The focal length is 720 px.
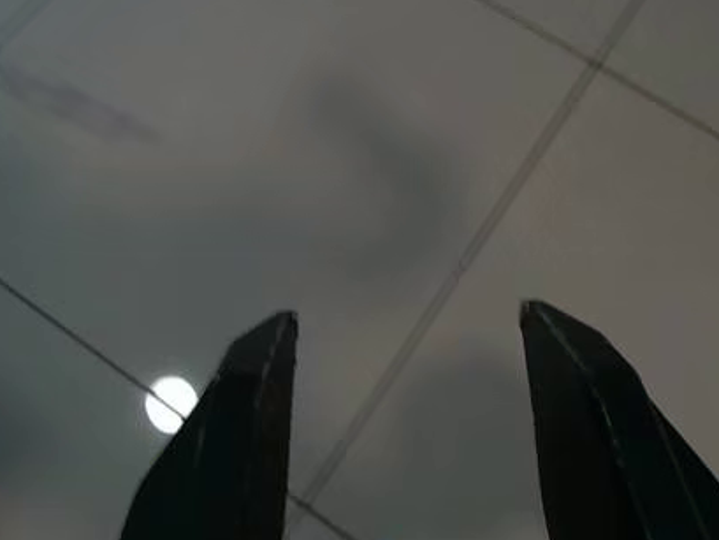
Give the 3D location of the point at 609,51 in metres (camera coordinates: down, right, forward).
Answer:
(-0.253, 0.290, 0.816)

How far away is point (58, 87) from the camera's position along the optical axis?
0.79 metres

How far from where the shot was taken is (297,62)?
80.1 centimetres

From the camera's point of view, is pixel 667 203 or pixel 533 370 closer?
pixel 533 370

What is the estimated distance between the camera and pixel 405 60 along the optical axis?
80.5 cm

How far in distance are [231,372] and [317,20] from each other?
0.79m

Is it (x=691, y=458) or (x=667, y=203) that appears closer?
(x=691, y=458)

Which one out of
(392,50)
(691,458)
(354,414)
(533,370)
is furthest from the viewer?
(392,50)

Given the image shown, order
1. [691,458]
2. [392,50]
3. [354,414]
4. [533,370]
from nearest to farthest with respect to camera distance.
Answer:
[691,458]
[533,370]
[354,414]
[392,50]

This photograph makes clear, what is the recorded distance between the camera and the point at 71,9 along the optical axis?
2.660 ft

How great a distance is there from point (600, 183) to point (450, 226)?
176mm

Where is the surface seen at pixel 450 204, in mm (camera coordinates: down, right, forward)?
(-70, 98, 759)

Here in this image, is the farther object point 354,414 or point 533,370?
point 354,414

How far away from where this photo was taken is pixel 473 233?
2.464 ft

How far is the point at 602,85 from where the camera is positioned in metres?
0.81

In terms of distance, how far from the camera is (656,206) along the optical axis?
0.78 m

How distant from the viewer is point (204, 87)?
2.594 feet

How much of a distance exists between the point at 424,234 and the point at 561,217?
0.15 m

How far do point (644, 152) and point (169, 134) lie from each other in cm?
52.8

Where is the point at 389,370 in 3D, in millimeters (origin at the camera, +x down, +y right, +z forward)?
(98, 30, 701)

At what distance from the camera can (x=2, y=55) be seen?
31.24 inches

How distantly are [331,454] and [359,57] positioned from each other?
43.7cm

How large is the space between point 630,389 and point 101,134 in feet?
2.54
